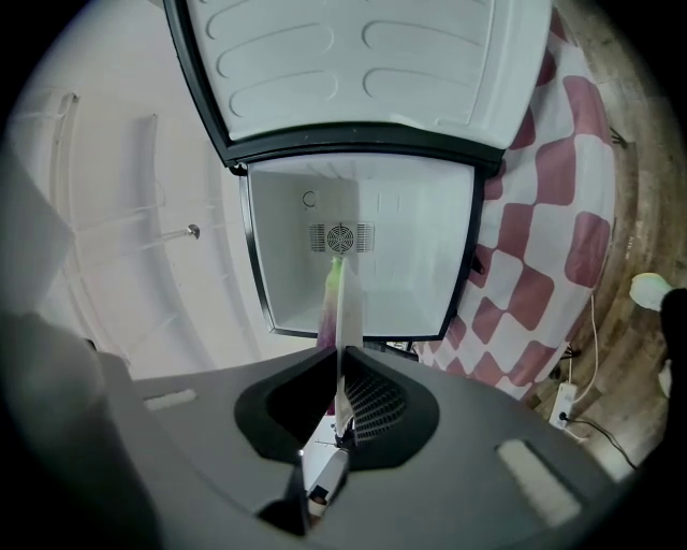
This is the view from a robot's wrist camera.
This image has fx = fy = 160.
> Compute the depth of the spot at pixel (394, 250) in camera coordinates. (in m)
roughly 0.507 meters
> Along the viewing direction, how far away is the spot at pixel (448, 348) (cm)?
roughly 37.9 centimeters
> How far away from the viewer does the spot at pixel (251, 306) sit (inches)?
roughly 128.2 inches
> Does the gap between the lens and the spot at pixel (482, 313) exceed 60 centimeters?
no
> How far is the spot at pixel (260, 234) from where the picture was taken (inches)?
roughly 12.3 inches
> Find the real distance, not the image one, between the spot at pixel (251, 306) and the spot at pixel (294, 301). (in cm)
roughly 344.5 centimeters
